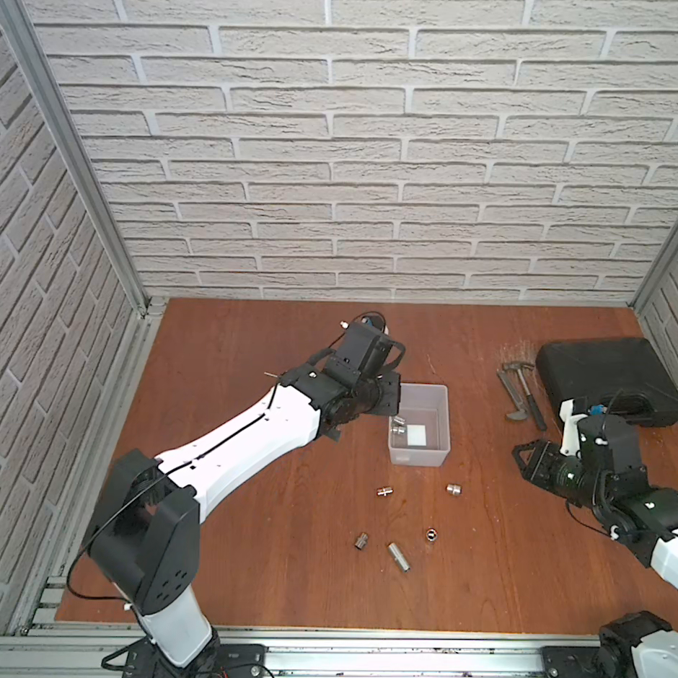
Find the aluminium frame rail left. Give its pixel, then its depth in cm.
(149, 317), 123.2 cm
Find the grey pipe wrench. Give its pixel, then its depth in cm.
(518, 414), 103.9 cm
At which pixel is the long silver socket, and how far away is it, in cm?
(395, 552), 86.0 cm
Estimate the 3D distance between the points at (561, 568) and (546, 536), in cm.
5.4
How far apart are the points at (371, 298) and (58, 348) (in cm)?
66.4
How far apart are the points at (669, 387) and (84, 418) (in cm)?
115.5
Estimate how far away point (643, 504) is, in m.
0.59
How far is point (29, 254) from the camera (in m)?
0.85
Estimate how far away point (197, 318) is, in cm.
120.7
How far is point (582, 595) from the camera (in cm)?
83.6
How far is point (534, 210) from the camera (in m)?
1.08
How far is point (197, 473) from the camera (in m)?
0.49
